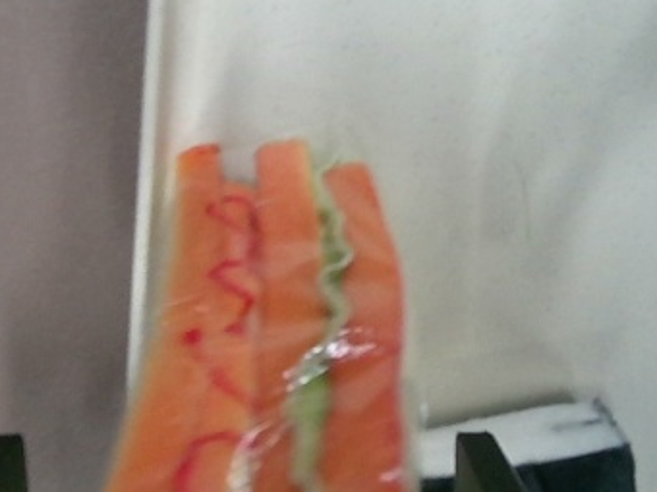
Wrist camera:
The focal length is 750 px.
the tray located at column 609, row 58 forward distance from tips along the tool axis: 3cm.
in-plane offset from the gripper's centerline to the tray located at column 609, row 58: 9cm to the right / 8cm up.
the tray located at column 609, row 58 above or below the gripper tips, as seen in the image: Above.
